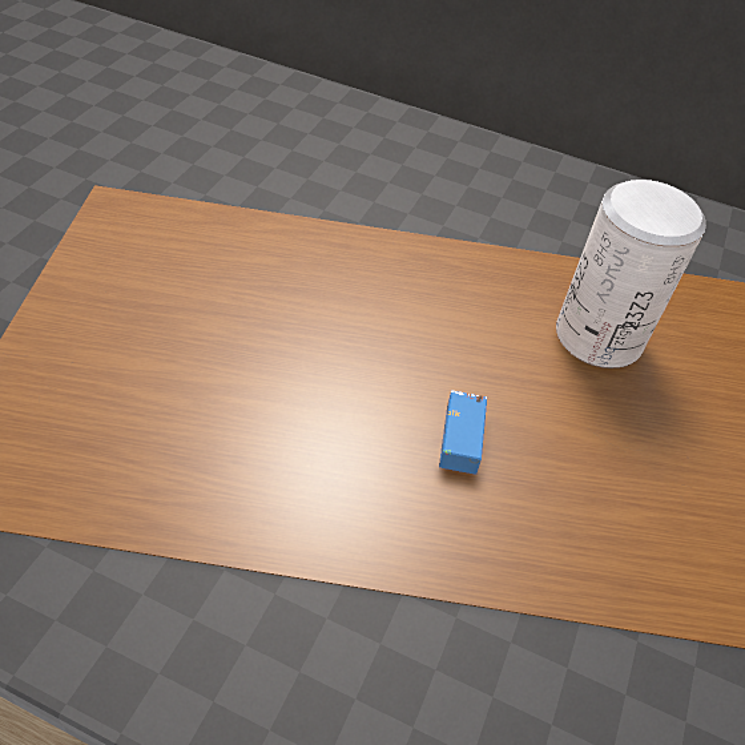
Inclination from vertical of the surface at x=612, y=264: 0°
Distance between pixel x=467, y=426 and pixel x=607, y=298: 13 centimeters
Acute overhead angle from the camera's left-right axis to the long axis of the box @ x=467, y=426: 80°
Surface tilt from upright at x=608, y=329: 0°
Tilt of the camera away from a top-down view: 41°
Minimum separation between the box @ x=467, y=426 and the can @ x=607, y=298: 9 centimeters
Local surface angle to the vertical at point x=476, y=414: 89°
